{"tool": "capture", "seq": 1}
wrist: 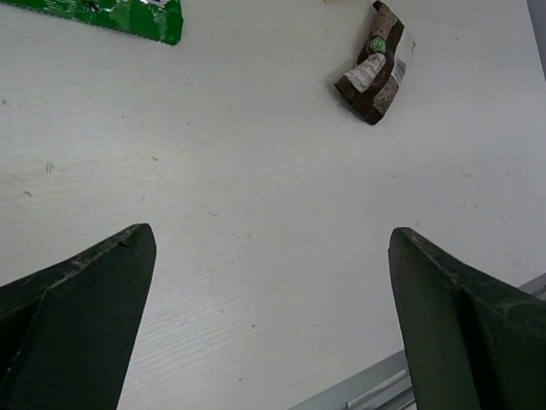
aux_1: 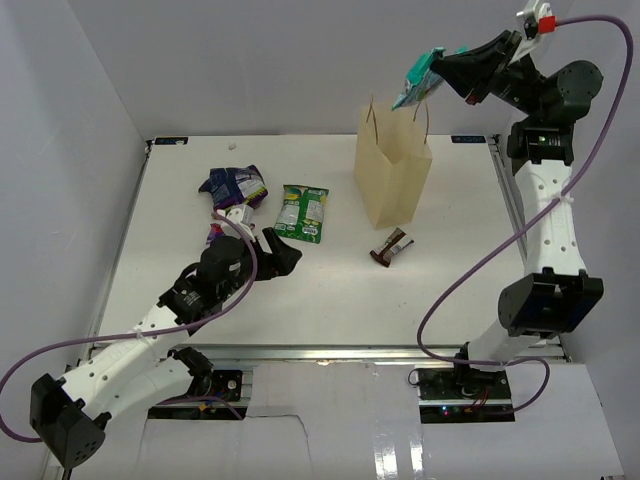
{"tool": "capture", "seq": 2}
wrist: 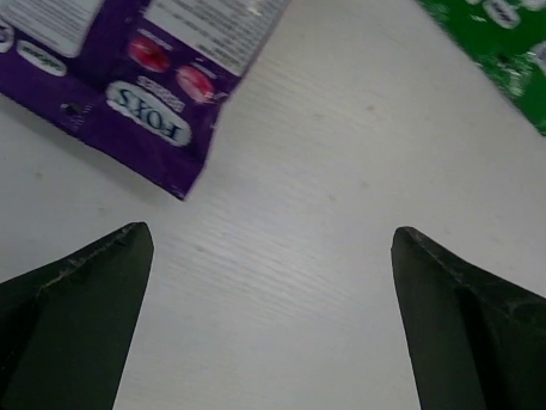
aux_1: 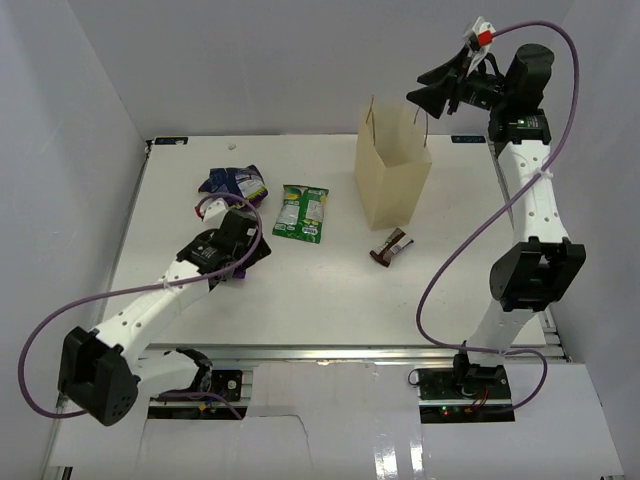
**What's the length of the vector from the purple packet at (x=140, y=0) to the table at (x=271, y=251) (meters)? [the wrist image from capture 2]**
0.146

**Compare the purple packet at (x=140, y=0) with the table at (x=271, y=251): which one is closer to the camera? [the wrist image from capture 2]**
purple packet

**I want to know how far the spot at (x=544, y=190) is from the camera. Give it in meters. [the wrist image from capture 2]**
0.302

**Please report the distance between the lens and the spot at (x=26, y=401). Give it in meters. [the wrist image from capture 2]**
0.085

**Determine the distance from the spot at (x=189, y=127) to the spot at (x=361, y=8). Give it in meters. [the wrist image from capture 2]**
0.116

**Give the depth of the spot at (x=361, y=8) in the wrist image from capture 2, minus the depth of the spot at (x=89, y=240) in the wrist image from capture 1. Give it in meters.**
-0.045

